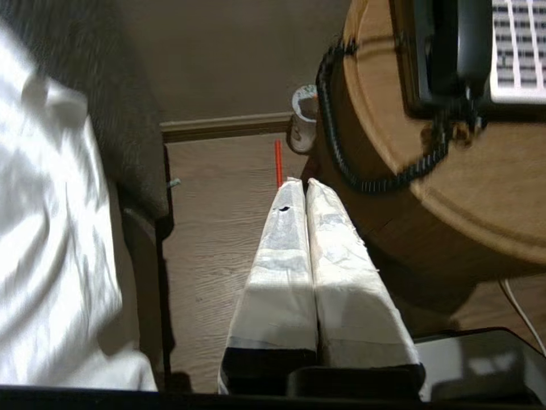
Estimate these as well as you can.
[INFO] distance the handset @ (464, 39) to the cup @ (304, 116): 22.7 inches.
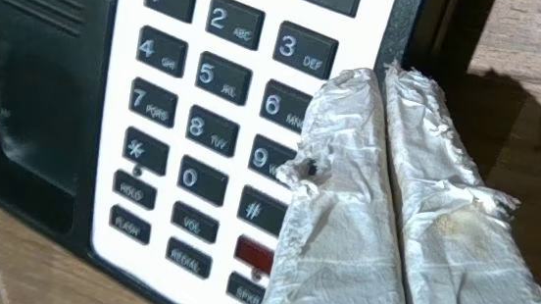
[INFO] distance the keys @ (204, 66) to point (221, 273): 2.1 inches.
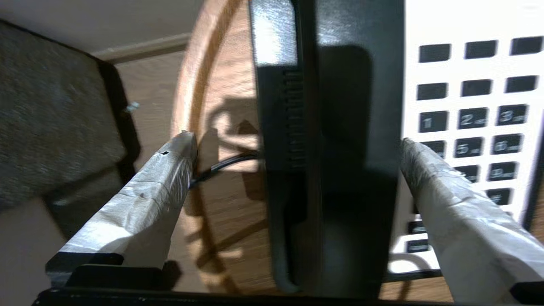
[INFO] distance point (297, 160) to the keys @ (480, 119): 3.6 inches.
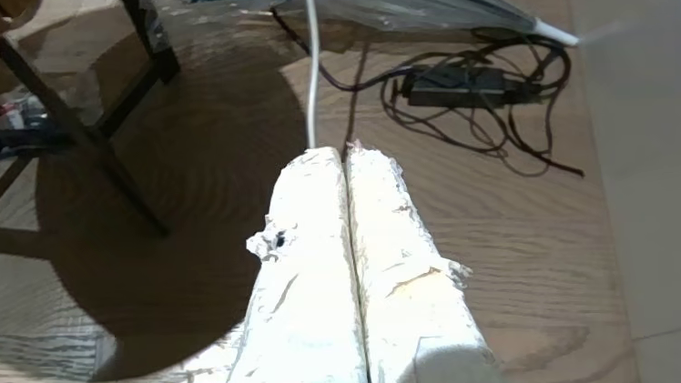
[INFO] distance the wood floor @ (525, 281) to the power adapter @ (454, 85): 9.8 inches.
